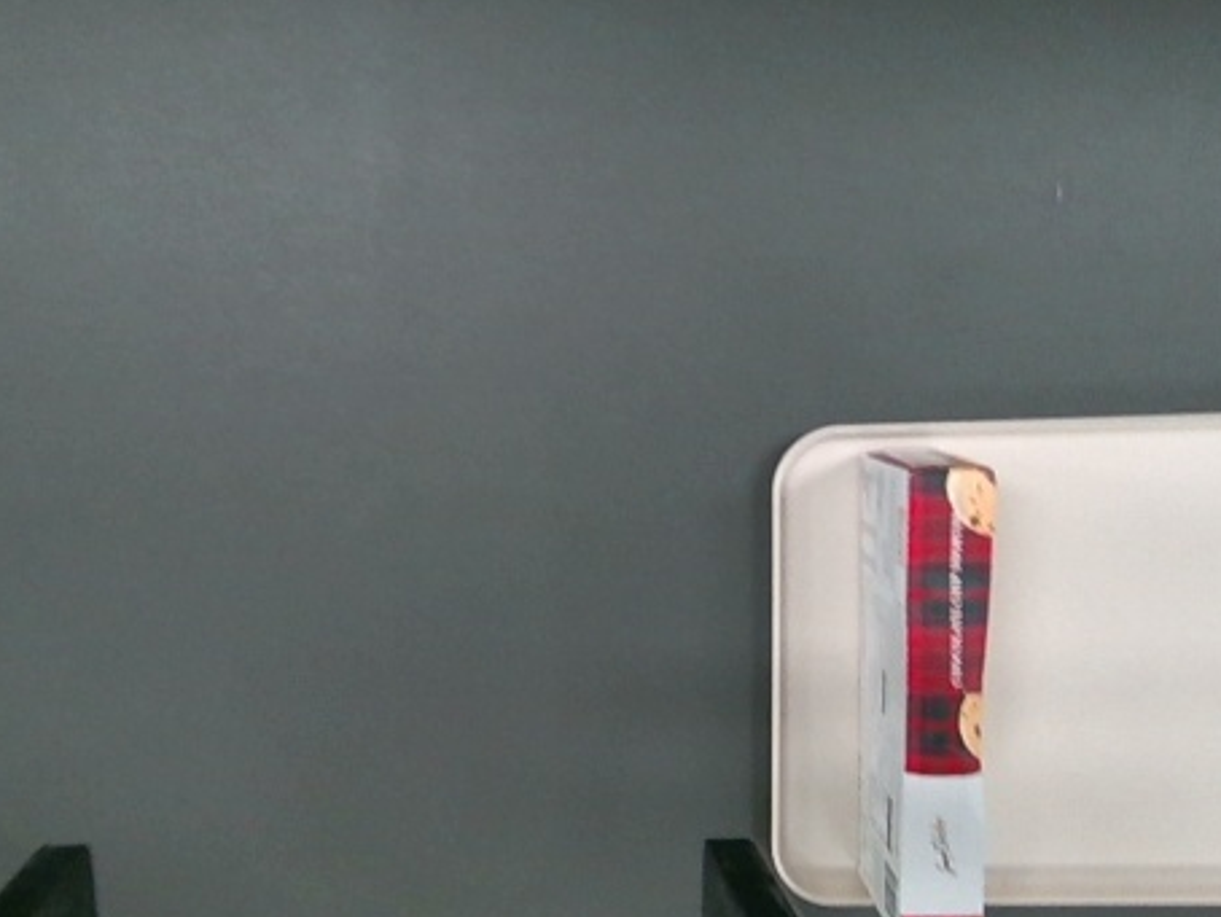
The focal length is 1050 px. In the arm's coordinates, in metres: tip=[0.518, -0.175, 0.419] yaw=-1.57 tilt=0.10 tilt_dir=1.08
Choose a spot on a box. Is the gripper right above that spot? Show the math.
Box: at (929, 504)
Going straight down, the gripper lands at: (511, 518)
Error right in the image ≈ 0.192 m
Error up in the image ≈ 0.017 m
Image right, in the arm's axes = (cos(yaw), sin(yaw)) = (cos(-1.57), sin(-1.57)) = (0.001, -1.000)
Image up, in the arm's axes = (-sin(yaw), cos(yaw)) = (1.000, 0.001)
Move = error right * image right + error up * image up = 0.192 * (0.001, -1.000) + 0.017 * (1.000, 0.001) = (0.017, -0.192) m
Target = tip + move = (0.518, -0.175) + (0.017, -0.192) = (0.535, -0.367) m
Length of the move = sqrt(0.017^2 + (-0.192)^2) = 0.193 m
Lined up (within 0.02 m)? 0.193 >= 0.02, so no
